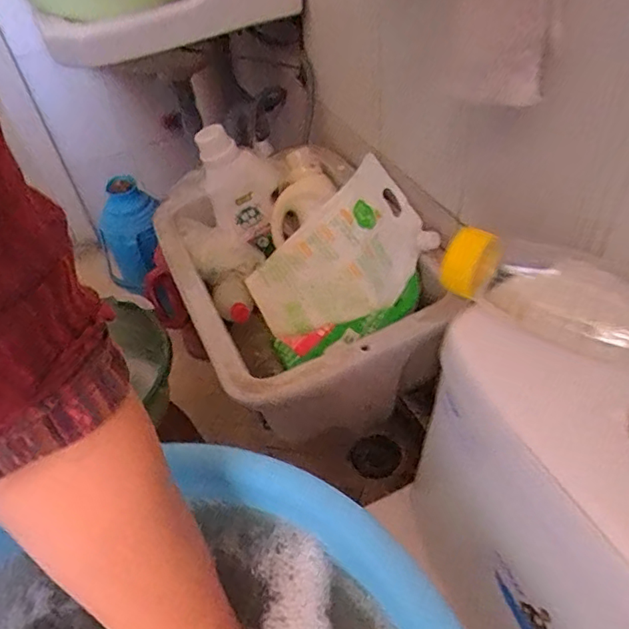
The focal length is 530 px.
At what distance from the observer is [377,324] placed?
2.347 ft

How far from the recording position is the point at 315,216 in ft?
2.881

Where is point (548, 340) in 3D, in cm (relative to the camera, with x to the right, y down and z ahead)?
(16.5, 1.9, 37.2)

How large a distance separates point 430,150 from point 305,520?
50.6 centimetres

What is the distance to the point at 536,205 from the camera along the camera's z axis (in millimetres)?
656

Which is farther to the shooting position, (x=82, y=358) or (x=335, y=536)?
(x=335, y=536)

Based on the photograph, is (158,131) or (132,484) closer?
(132,484)

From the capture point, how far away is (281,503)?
38.8 cm

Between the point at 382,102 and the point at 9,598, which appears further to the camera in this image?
the point at 382,102

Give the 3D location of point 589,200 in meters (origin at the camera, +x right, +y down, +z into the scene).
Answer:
(0.314, -0.131, 0.603)

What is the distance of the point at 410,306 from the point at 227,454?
0.387 metres

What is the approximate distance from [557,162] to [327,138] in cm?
49.2

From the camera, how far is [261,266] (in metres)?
0.851

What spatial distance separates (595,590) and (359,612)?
149mm

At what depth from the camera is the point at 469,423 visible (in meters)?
0.408

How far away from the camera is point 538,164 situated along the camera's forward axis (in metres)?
0.570

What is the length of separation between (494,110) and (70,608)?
54.8 centimetres

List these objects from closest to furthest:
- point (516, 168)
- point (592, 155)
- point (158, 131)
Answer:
point (592, 155) → point (516, 168) → point (158, 131)

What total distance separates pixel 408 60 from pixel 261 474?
0.483m

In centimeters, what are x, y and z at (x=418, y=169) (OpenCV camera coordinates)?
(15.0, -20.9, 76.0)

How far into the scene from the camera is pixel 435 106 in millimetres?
606

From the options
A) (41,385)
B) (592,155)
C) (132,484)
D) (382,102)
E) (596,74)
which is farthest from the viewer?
(382,102)

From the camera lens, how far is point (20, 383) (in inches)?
8.43
